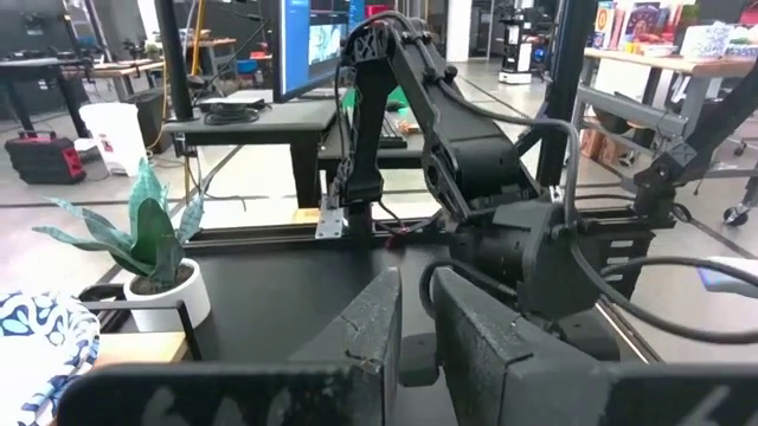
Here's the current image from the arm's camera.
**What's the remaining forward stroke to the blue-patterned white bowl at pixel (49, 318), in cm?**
14.8 centimetres

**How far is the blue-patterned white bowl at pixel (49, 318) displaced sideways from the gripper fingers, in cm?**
26.5 centimetres to the left

